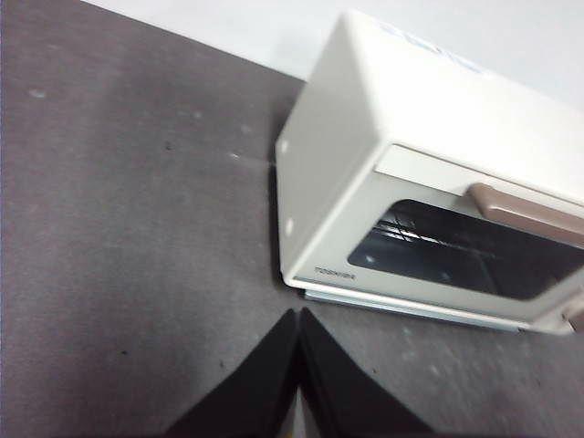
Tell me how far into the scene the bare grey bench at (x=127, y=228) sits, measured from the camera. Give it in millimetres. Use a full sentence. Relative to the camera, the bare grey bench at (x=127, y=228) sits at a depth of 380 mm.
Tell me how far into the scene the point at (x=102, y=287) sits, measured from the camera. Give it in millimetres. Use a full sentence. Relative to the camera, the point at (x=102, y=287) sits at a depth of 334 mm.
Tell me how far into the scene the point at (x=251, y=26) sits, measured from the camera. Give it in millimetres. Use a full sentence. Relative to the camera, the point at (x=251, y=26) sits at a depth of 662 mm.
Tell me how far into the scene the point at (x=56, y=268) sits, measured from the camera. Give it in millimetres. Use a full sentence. Relative to the camera, the point at (x=56, y=268) sits at a depth of 329 mm.
